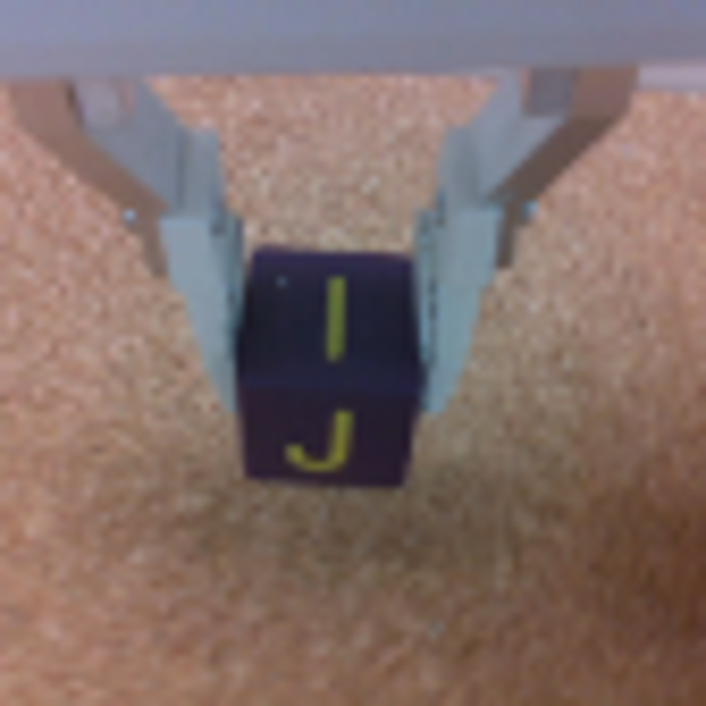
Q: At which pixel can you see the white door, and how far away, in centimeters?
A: no white door in this image
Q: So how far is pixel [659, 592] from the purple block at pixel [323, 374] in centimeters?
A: 10.9
